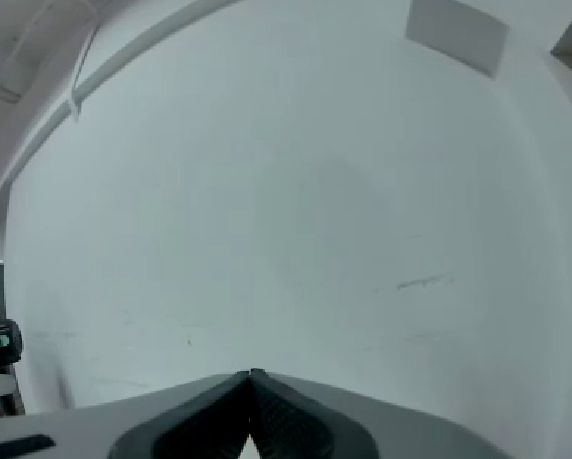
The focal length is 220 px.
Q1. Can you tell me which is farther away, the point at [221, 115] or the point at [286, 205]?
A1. The point at [221, 115].

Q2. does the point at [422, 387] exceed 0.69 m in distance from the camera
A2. No.

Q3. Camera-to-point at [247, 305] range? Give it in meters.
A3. 0.400 m.

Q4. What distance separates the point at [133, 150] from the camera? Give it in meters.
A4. 0.560 m.

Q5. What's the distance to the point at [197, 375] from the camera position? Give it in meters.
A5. 0.385 m.

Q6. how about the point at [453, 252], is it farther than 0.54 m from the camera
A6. No.

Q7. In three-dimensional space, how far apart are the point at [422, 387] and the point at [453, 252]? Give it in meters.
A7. 0.240 m.

